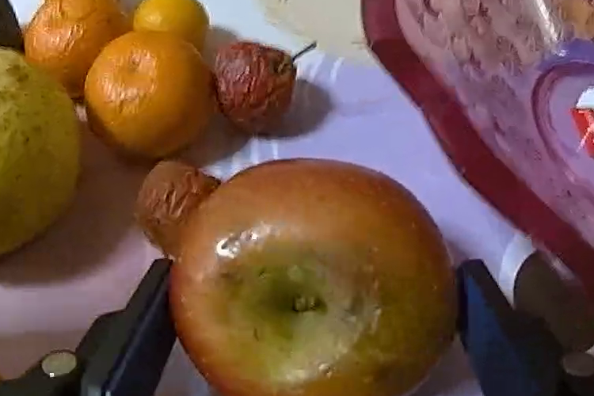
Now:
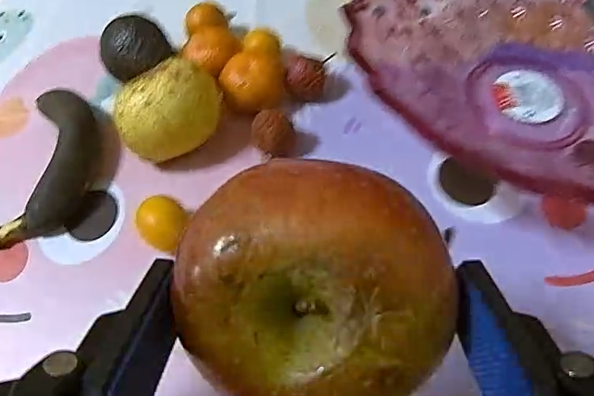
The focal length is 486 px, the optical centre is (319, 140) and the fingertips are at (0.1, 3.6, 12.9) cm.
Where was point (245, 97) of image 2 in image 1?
[130, 129]
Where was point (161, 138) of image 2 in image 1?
out of view
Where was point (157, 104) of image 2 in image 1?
out of view
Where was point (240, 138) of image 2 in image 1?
[122, 214]
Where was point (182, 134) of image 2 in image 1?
out of view
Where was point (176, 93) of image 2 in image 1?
out of view
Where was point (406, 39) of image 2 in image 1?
[445, 17]
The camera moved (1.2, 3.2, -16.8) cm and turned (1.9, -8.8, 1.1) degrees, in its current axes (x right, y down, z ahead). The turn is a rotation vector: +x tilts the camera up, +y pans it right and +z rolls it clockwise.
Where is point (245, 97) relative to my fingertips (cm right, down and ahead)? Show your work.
Match in image 1: (130, 129)
Lens distortion: small
Without the rotation = (130, 129) rotated by (-1.9, 8.8, -1.1) degrees = (212, 148)
Parallax in y = 148 − 97 = 51 px
Pixels from centre = 148 − 140 = 8 px
Depth = (focal length × move down − pixels from centre × move ahead) / parallax = (486 × 3.2 − 8 × (-16.8)) / 51 = (1555.2 − (-134.4)) / 51 = 1689.6 / 51 = 33.1 cm
Right of the camera = (x − centre x) × depth / focal length = (245 − 319) × 33.1 / 486 = -5.0 cm
Down from the camera = (y − centre y) × depth / focal length = (97 − 140) × 33.1 / 486 = -2.9 cm
From the fingertips = (right, down, depth) − fingertips = (-5.0, -2.9, 33.1) − (0.1, 3.6, 12.9) = (-5.1, -6.5, 20.2) cm
Would closing now pinch that exact spot? no
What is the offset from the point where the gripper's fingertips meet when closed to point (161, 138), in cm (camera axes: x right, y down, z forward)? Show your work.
Match in image 1: out of view, so can't triangulate
Depth by eye ≈ 28.8 cm
Right of the camera ≈ -9.7 cm
Down from the camera ≈ -0.1 cm
From the fingertips = (right, down, depth) − fingertips = (-9.7, -0.1, 28.8) − (0.1, 3.6, 12.9) = (-9.8, -3.7, 15.9) cm
Would closing now pinch that exact spot? no
